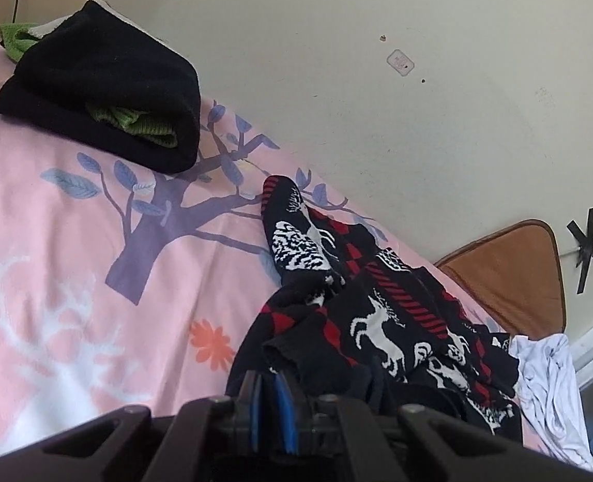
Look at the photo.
larger camera distance the bunched reindeer sweater at (x=374, y=328) or the spot at (x=67, y=160) = bunched reindeer sweater at (x=374, y=328)
foreground pick, the spot at (x=86, y=231) vs the spot at (x=382, y=71) = spot at (x=86, y=231)
viewer distance to the spot at (x=75, y=411) (m) = 0.129
viewer distance to the spot at (x=431, y=436) (m) = 0.075
